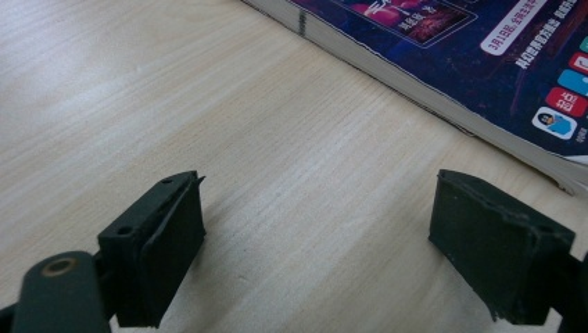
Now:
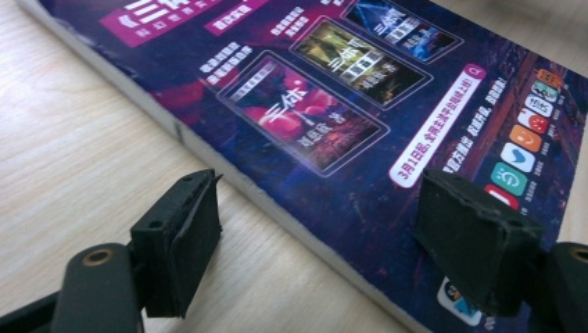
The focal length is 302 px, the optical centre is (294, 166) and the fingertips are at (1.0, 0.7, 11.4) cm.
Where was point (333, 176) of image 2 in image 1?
[431, 48]
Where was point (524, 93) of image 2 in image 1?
out of view
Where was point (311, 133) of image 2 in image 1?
[408, 20]
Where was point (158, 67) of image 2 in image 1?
out of view
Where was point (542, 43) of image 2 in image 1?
out of view
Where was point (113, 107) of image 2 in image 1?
[244, 13]
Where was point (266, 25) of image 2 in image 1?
out of view
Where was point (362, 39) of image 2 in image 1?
out of view
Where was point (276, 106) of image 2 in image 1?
[376, 2]
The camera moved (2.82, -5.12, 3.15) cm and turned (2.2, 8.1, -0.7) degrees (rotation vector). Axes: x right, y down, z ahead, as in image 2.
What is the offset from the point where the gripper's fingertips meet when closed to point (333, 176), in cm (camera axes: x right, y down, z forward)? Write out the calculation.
Match in image 1: (431, 48)
Lens distortion: small
With the camera's turn undone = (431, 48) rotated by (-2.2, -8.1, 0.7) degrees = (382, 68)
Shift in y = 68 - 176 = -108 px
Pixels from centre = 68 - 166 = -98 px
Depth = (focal length * move down - pixels from centre * move ahead) / shift = (302 * (-5.12) - (-98) * 3.15) / (-108) = (-1546.24 - (-308.7)) / (-108) = -1237.54 / (-108) = 11.5 cm
Right of the camera = (x - centre x) * depth / focal length = (333 - 294) * 11.5 / 302 = 1.5 cm
Down from the camera = (y - centre y) * depth / focal length = (176 - 166) * 11.5 / 302 = 0.4 cm
From the fingertips = (right, down, depth) - fingertips = (1.5, 0.4, 11.5) - (1.0, 0.7, 11.4) = (0.5, -0.3, 0.1) cm
Between the fingers? yes
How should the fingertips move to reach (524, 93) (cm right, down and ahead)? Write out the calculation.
Match in image 1: out of view, so can't triangulate
Depth: about 15.3 cm
Right of the camera: about 11.8 cm
Down from the camera: about -3.8 cm
From the fingertips = (right, down, depth) - fingertips = (11.8, -3.8, 15.3) - (1.0, 0.7, 11.4) = (10.8, -4.5, 3.9) cm
Between the fingers? no
